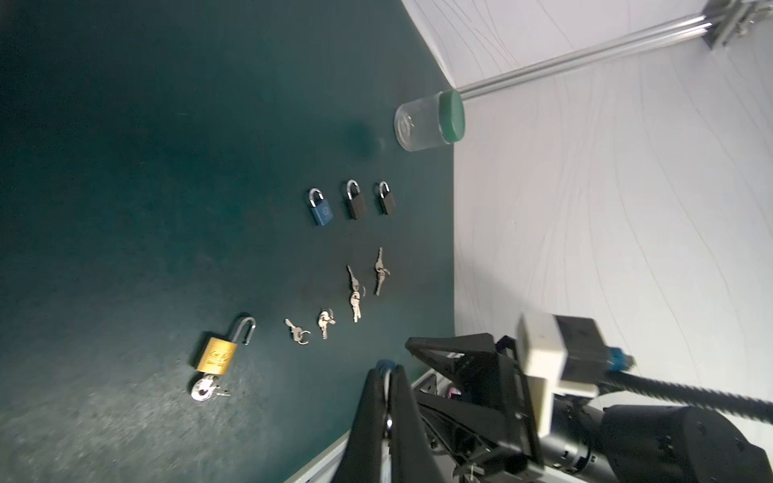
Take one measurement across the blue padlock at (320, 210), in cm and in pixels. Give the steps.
Physical span ≈ 4.3 cm
Opposite edges: (312, 189), (326, 223)
Span in the image = √((326 - 312)² + (223 - 189)²) = 37 px
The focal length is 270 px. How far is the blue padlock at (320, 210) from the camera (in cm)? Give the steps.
Distance from the camera = focal length · physical span / span in the image = 270 · 4.3 / 37 = 31.4 cm
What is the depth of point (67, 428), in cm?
16.2
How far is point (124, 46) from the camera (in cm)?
18.8
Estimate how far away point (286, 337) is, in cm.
29.5
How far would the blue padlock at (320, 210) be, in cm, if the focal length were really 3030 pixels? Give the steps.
Distance from the camera = focal length · physical span / span in the image = 3030 · 4.3 / 37 = 352.1 cm
